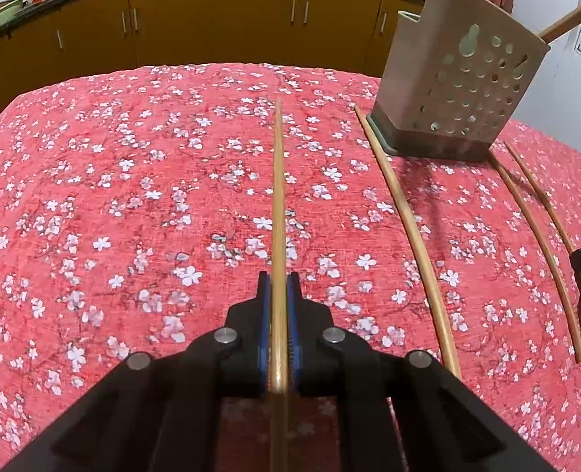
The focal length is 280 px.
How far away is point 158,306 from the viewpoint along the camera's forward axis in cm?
11.8

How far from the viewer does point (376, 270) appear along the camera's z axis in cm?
14.6

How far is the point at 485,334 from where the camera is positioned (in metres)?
0.13

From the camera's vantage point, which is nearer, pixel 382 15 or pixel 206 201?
pixel 206 201

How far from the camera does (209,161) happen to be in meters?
0.18

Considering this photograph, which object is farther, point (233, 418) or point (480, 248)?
point (480, 248)

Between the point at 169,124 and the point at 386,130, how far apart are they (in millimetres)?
175

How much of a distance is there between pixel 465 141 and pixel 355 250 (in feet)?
0.53

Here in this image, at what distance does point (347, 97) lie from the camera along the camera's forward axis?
24.7 centimetres

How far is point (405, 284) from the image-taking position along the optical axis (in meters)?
0.14

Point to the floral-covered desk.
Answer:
[96,190]

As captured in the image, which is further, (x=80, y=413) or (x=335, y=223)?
(x=335, y=223)

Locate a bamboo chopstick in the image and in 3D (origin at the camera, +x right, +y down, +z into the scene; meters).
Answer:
(277, 199), at (-0.007, -0.020, 0.155)

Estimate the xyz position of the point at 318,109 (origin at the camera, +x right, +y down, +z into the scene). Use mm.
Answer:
(26, -113, 232)

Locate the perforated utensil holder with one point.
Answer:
(456, 85)

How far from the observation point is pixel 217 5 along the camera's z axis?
2.794ft

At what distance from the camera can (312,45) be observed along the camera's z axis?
108.2 centimetres

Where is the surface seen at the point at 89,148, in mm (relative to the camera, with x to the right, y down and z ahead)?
(-159, -66, 172)

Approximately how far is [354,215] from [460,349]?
10.2cm

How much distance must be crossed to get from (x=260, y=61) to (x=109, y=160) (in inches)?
48.16
